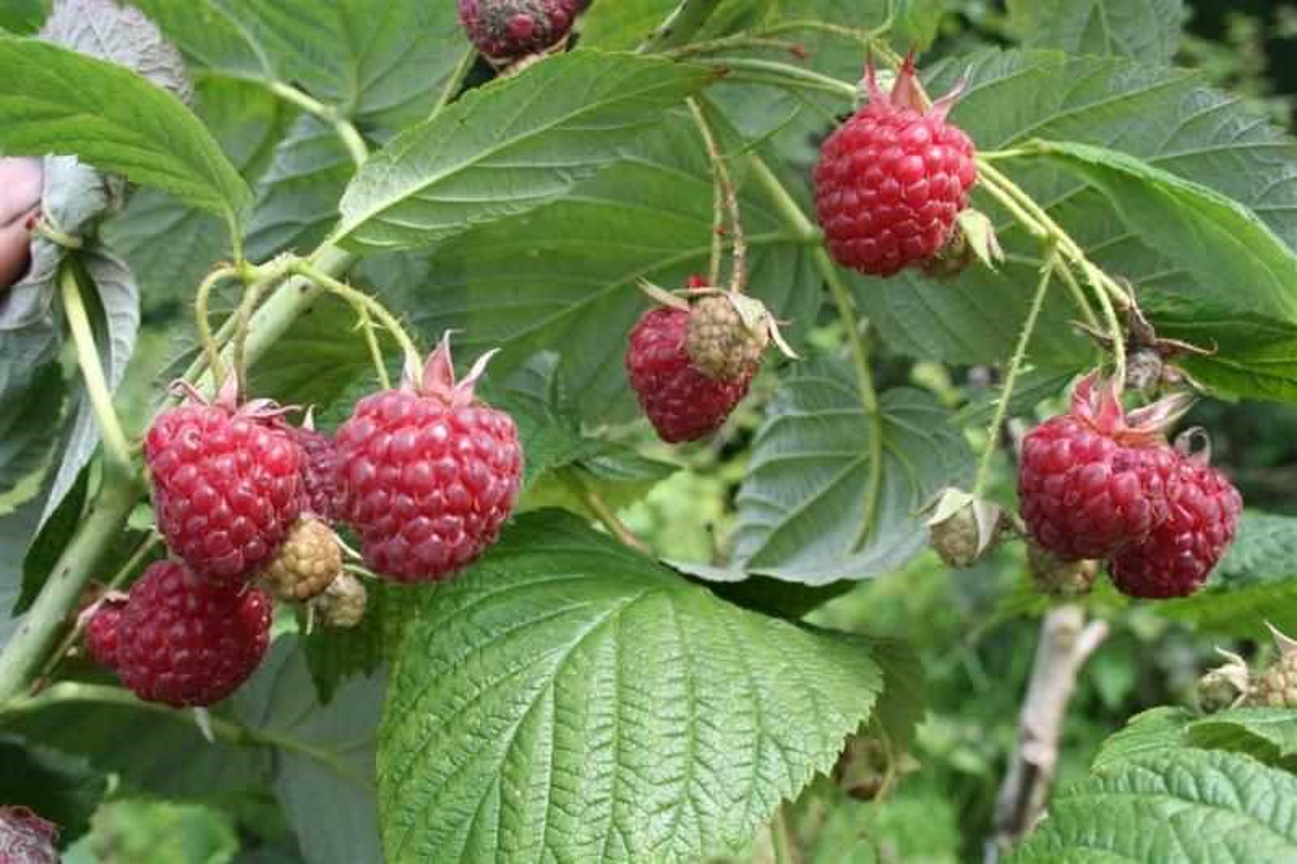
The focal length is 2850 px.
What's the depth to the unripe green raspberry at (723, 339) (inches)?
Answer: 13.8 in
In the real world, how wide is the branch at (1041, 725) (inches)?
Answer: 0.3 in
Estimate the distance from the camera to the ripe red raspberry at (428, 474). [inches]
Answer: 12.3 in
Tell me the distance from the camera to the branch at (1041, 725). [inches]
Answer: 20.0 in
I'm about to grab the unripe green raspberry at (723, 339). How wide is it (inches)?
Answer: 0.3 in
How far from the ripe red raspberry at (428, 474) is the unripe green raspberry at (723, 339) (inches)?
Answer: 2.1 in
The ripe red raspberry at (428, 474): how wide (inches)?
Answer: 0.8 in
